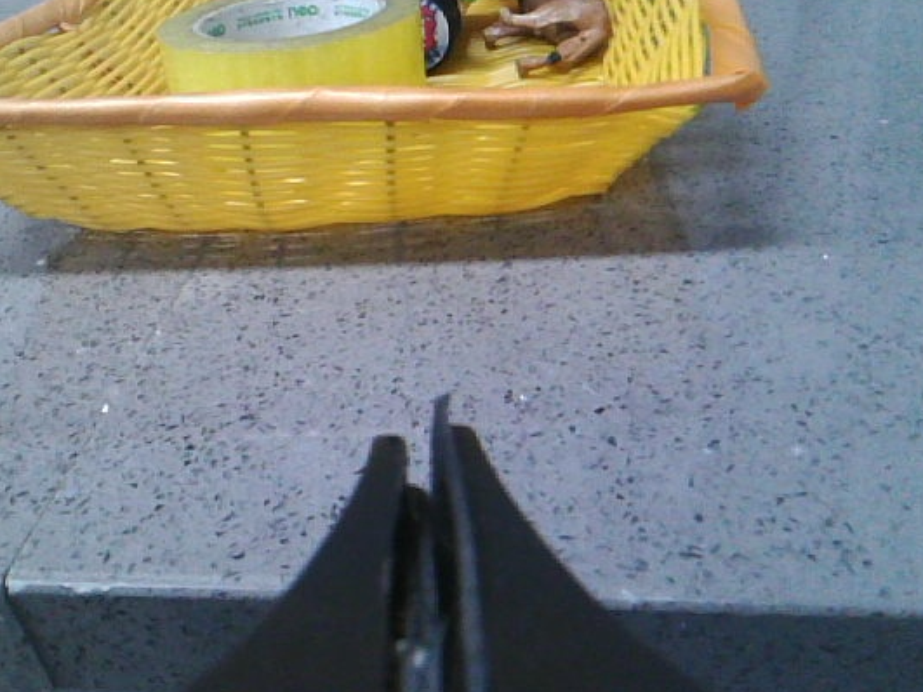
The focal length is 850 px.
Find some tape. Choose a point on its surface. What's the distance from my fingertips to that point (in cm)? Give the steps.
Where the fingertips would meet: pixel (432, 498), depth ≈ 11.7 cm
Tape: pixel (343, 32), depth ≈ 33.5 cm
Forward = object depth − fingertip depth = 33.5 − 11.7 = 21.8 cm
Right of the fingertips ≈ -2.9 cm
Down from the fingertips ≈ -12.2 cm
Total distance = √(forward² + right² + down²) = √(21.8² + (-2.9)² + (-12.2)²) = 25.1 cm
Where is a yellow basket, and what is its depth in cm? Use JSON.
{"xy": [51, 108], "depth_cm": 27.2}
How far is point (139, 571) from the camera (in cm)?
19.4
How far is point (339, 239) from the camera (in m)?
0.31
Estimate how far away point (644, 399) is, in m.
0.23
